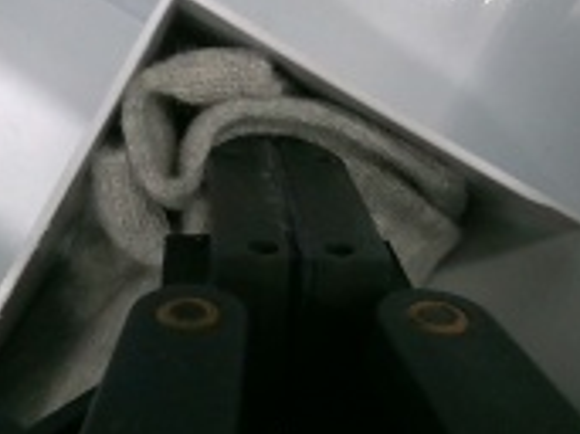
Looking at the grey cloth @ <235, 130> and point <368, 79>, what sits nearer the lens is the grey cloth @ <235, 130>.
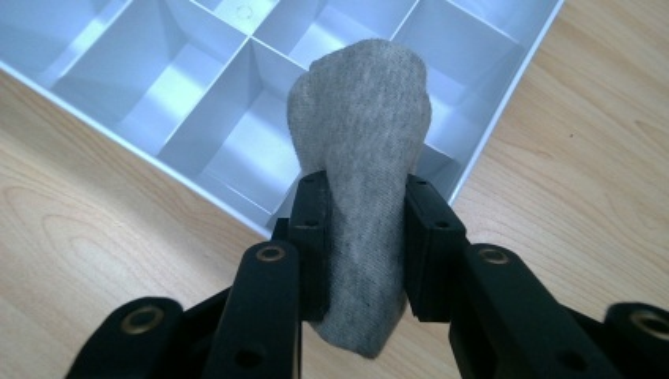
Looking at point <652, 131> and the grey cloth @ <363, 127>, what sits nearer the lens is the grey cloth @ <363, 127>.
